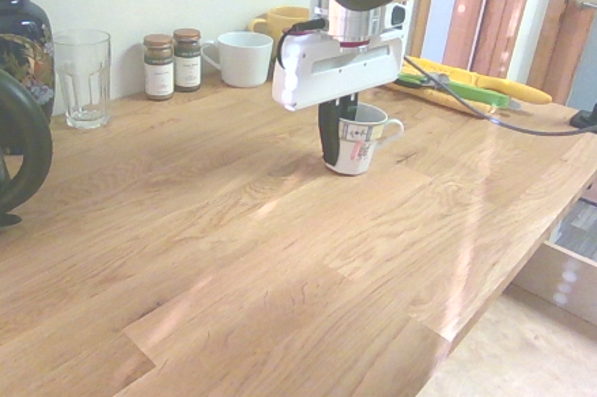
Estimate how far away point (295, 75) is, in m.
0.581
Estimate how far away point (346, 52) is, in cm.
62.3
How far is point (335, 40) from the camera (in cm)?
60.2
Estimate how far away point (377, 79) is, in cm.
67.3
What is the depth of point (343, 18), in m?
0.584
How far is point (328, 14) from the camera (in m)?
0.590
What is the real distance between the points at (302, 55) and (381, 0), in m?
0.137
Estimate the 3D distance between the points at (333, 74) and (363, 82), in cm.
5.9
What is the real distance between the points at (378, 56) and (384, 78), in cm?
3.5
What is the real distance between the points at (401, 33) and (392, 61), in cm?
4.0
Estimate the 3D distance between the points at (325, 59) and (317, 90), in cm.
3.7
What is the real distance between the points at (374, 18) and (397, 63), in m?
0.117
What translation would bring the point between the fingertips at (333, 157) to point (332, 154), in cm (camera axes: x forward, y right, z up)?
-1.6, -0.4, 0.5
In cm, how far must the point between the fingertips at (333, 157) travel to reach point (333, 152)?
2.1
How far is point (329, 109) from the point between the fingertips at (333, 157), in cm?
8.0
